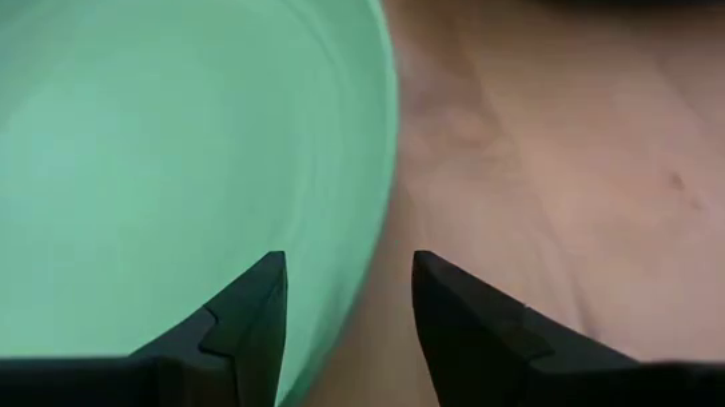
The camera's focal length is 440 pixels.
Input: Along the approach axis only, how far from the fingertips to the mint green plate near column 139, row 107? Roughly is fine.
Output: Around 3 in to go.
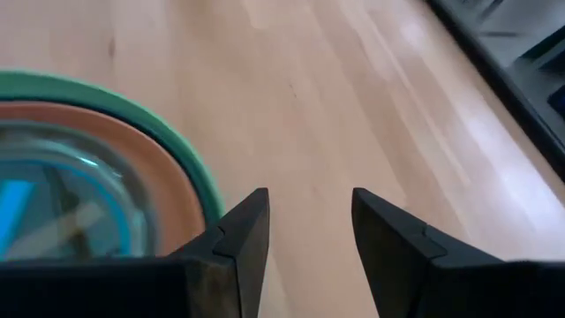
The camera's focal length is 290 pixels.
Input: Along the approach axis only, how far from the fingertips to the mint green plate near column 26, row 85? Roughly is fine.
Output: Around 3 in to go.
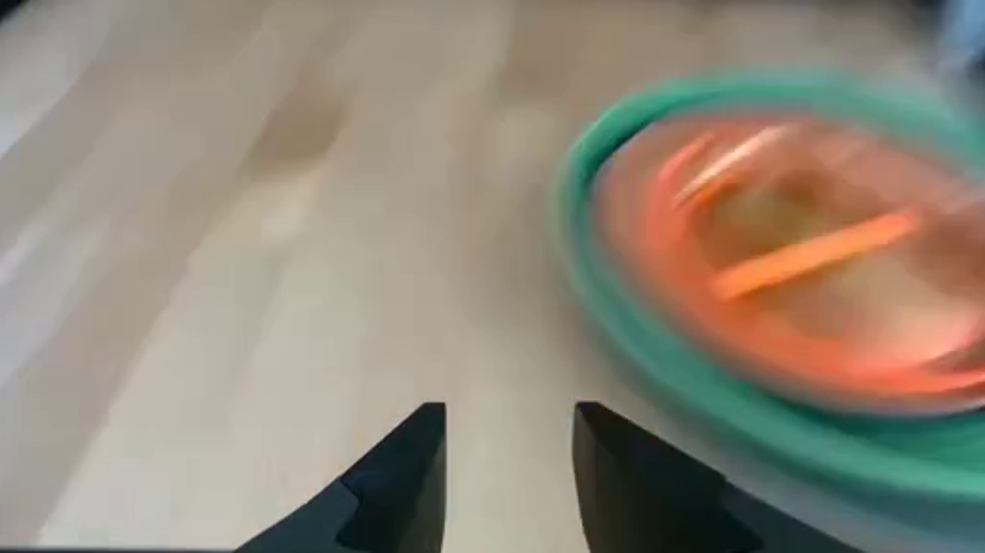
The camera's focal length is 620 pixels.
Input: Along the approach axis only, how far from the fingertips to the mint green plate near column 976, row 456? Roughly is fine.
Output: Around 3 in to go.
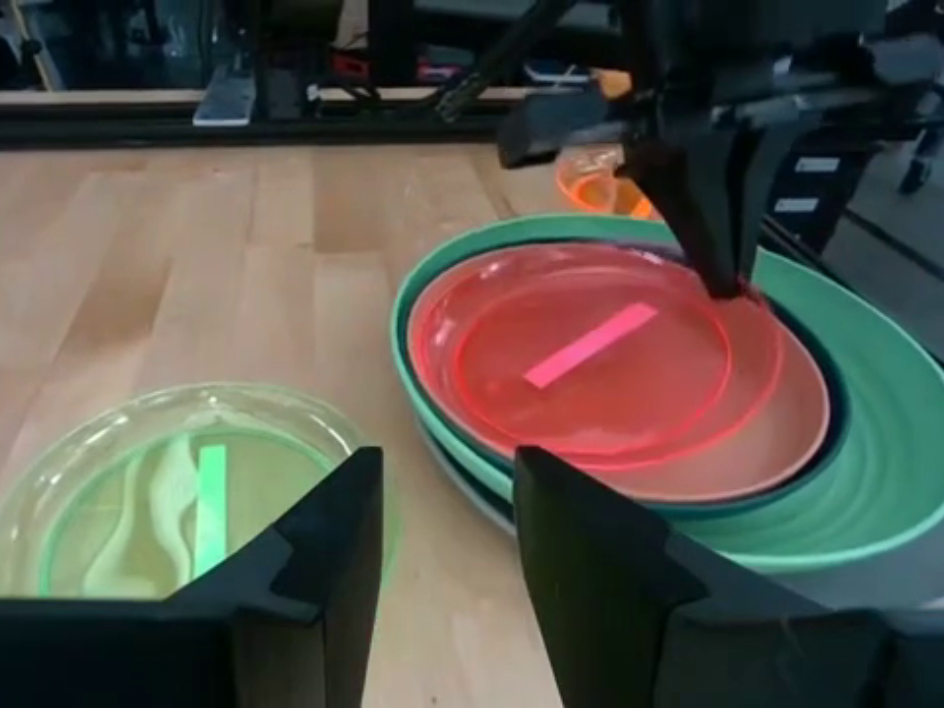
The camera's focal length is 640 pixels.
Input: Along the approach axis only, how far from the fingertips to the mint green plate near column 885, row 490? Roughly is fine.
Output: Around 5 in to go.
